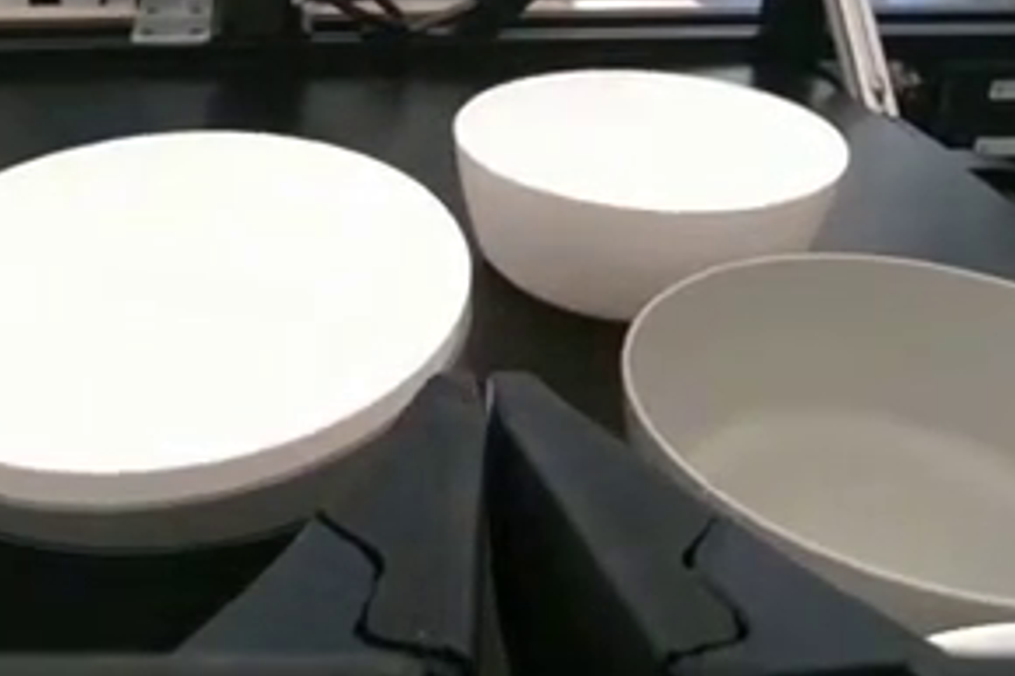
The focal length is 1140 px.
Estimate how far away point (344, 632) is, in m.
0.060
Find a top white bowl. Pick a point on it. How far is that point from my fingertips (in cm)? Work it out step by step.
Where the fingertips would meet: pixel (485, 432), depth ≈ 11.0 cm
Top white bowl: pixel (645, 176), depth ≈ 50.5 cm
Ahead = object depth − fingertip depth = 50.5 − 11.0 = 39.5 cm
Right of the fingertips ≈ 10.8 cm
Down from the fingertips ≈ -4.5 cm
Distance = √(ahead² + right² + down²) = √(39.5² + 10.8² + (-4.5)²) = 41.2 cm
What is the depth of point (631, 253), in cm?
40.6
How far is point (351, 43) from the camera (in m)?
0.747
